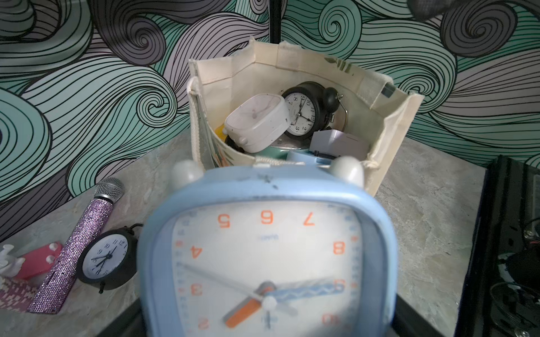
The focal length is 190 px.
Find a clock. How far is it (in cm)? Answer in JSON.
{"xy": [269, 256], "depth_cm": 6.3}
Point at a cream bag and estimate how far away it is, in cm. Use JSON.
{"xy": [388, 131], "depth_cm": 18.4}
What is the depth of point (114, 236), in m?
0.34
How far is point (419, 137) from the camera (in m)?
0.57
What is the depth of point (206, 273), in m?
0.06
